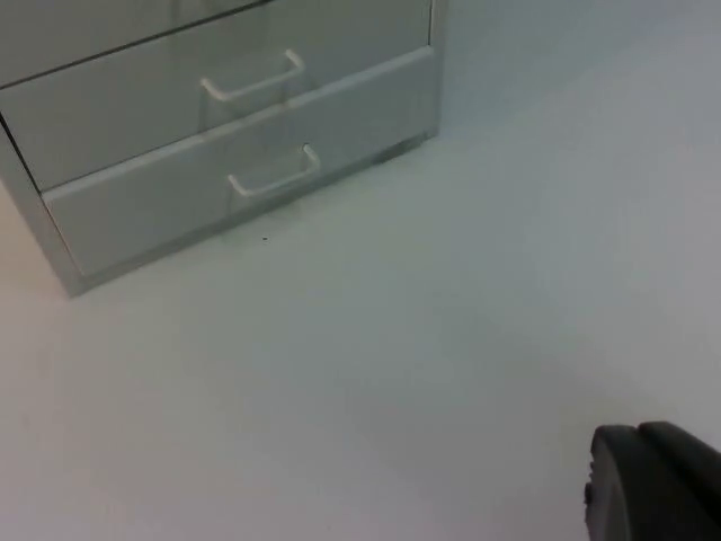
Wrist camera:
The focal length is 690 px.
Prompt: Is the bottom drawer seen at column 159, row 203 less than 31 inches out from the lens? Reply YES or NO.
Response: YES

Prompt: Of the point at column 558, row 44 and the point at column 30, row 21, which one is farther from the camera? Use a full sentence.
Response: Depth comparison of the point at column 30, row 21 and the point at column 558, row 44: the farther is the point at column 558, row 44.

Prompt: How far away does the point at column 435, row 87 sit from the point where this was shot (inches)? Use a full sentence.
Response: The distance between the lens and the point at column 435, row 87 is 23.0 inches.

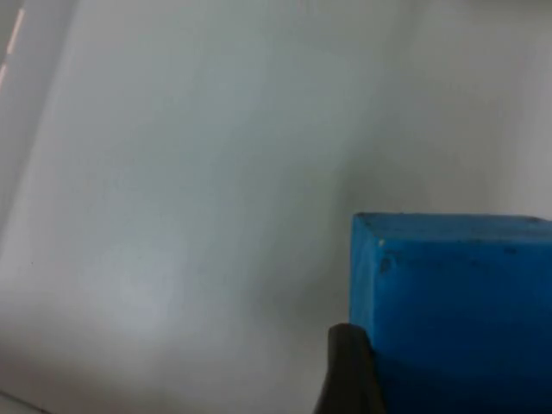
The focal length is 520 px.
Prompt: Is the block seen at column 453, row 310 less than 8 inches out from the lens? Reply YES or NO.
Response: YES

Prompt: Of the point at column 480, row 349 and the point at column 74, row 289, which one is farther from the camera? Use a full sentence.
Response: Depth comparison of the point at column 74, row 289 and the point at column 480, row 349: the farther is the point at column 74, row 289.

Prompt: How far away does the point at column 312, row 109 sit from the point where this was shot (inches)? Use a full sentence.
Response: The distance between the lens and the point at column 312, row 109 is 7.7 inches.

